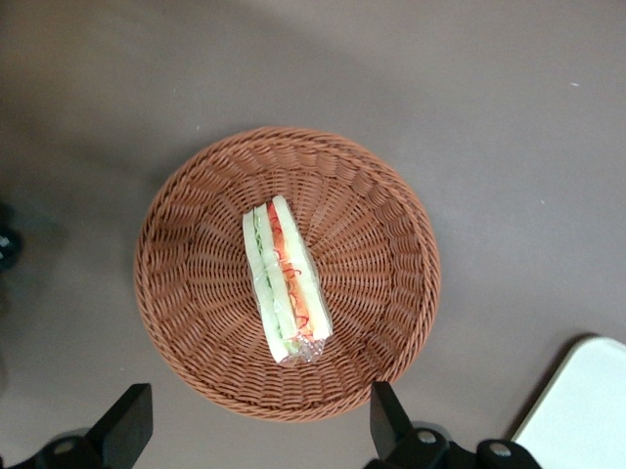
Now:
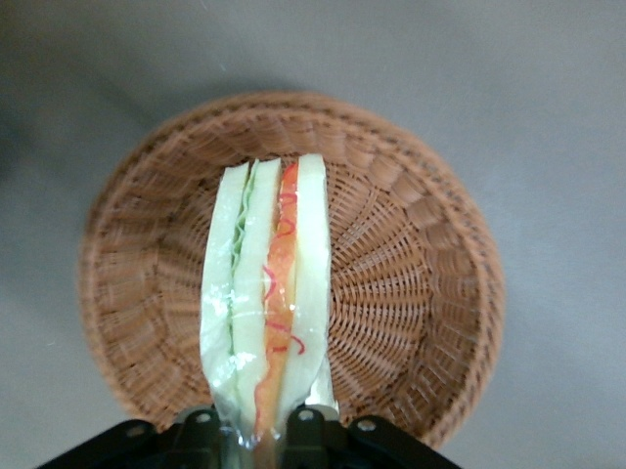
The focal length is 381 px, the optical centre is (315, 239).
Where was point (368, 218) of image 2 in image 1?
[327, 199]
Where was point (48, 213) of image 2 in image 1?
[97, 267]
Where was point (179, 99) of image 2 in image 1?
[173, 157]
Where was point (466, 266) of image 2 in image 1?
[398, 208]
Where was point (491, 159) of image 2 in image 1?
[398, 135]
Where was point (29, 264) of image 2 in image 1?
[92, 310]
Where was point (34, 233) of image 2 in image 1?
[90, 285]
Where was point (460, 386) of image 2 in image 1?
[423, 292]
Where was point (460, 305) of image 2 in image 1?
[406, 238]
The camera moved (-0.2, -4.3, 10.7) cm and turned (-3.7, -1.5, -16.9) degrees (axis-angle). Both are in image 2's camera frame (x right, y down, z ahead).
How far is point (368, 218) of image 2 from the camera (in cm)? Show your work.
Same point in image 1: (327, 199)
Lens distortion: small
Corrected for the turn = (327, 199) rotated by (3.7, 1.5, 16.9) degrees = (352, 181)
Shift in y = 181 - 218 = -37 px
Pixels from centre = 181 - 239 = -58 px
Depth = (focal length · move down - pixels from centre · move ahead) / shift = (381 · (-4.3) - (-58) · 10.7) / (-37) = (-1638.3 - (-620.6)) / (-37) = -1017.7 / (-37) = 27.5 cm
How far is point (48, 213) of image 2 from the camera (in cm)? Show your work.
Same point in image 1: (97, 267)
Lens distortion: small
Corrected for the turn = (97, 267) rotated by (3.7, 1.5, 16.9) degrees = (114, 180)
Shift in x = 114 - 48 = 66 px
Pixels from centre = 114 - 315 = -201 px
Depth = (focal length · move right - pixels from centre · move ahead) / shift = (381 · (-0.2) - (-201) · 10.7) / 66 = (-76.2 - (-2150.7)) / 66 = 2074.5 / 66 = 31.4 cm
